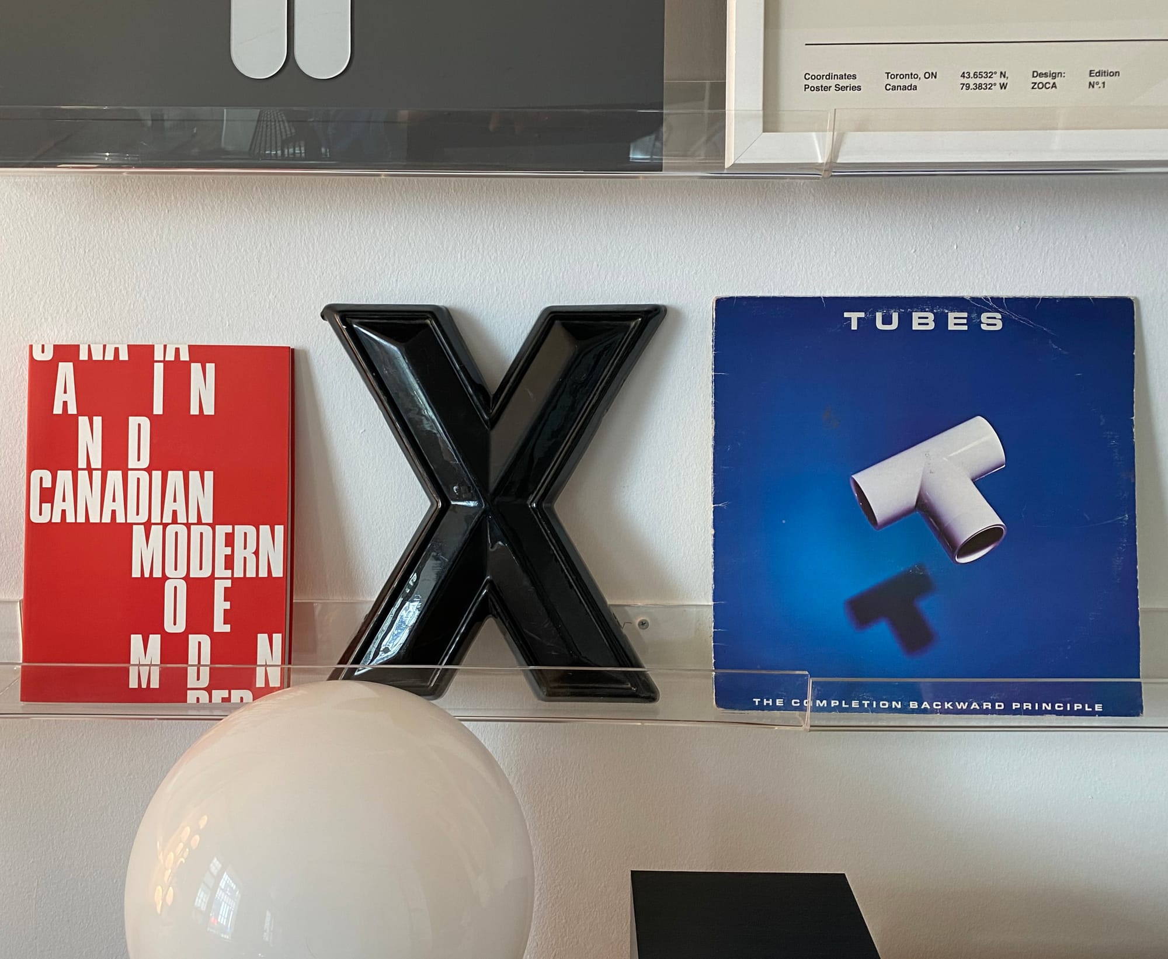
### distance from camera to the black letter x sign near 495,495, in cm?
105.4 cm

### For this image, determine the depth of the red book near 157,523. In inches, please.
41.8 in

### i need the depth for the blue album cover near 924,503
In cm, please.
105.8 cm

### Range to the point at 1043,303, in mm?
1054 mm

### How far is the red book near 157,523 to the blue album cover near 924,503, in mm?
573 mm

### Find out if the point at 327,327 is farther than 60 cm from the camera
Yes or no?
yes

